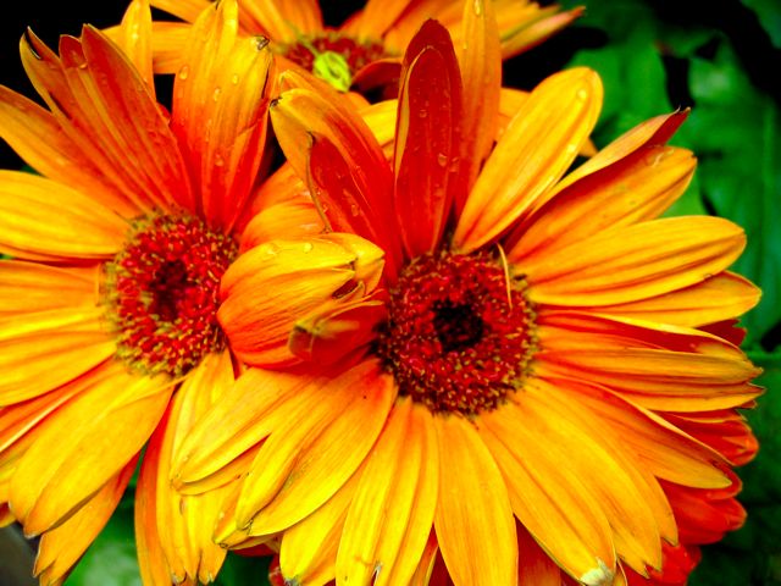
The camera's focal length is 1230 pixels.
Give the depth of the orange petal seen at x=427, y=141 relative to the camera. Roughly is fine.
It's roughly 0.18 metres from the lens.
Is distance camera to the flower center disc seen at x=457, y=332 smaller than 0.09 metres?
No
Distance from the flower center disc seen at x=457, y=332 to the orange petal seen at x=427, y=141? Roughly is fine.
Roughly 0.04 metres.
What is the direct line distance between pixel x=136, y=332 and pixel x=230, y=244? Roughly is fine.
The distance is about 0.02 metres.
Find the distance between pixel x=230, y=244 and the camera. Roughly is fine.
I'd say 0.19 metres.
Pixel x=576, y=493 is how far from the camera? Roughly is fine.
It's 0.18 metres away.
